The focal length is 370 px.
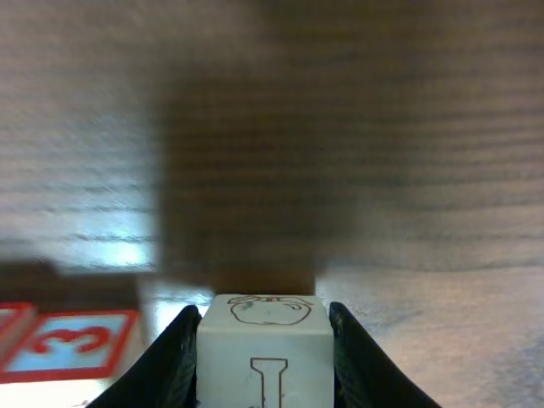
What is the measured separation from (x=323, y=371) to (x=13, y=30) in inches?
4.27

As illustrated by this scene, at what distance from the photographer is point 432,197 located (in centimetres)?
10.8

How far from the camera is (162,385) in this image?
0.196 ft

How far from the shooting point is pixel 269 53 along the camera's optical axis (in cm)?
9.4

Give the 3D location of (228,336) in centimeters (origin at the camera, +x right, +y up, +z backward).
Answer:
(-0.9, -2.8, -7.9)

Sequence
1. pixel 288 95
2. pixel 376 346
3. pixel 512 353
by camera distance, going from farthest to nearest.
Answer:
1. pixel 512 353
2. pixel 288 95
3. pixel 376 346

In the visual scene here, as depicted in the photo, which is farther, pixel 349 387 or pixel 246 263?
pixel 246 263

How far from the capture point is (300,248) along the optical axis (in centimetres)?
10.8

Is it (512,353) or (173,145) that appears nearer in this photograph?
(173,145)

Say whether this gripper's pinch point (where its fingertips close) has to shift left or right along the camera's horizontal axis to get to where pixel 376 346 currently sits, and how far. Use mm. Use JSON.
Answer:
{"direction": "right", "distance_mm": 24}

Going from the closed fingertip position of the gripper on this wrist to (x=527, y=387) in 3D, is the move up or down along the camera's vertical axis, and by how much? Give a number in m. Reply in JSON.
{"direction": "down", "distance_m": 0.029}

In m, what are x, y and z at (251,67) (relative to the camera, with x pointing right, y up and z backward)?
(-0.005, 0.035, -0.094)

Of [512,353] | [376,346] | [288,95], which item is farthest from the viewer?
[512,353]

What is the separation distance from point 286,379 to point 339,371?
0.012 metres

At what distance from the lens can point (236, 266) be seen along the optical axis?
0.107 m

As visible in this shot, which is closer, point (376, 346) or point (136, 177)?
point (376, 346)

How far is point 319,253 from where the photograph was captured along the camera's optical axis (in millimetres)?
109

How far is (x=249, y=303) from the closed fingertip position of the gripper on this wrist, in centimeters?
0.9

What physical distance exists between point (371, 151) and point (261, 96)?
34 mm

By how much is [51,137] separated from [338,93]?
0.076m

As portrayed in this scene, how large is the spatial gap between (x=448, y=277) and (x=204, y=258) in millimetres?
75

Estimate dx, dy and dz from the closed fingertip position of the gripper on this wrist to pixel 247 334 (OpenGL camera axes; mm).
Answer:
(-2, 6, 16)

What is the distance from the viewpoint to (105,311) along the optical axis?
0.106 metres

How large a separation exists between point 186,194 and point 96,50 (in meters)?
0.043

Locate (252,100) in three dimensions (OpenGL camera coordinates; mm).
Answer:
(-5, 27, -96)

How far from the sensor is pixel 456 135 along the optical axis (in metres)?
0.104

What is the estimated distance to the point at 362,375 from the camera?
0.064m
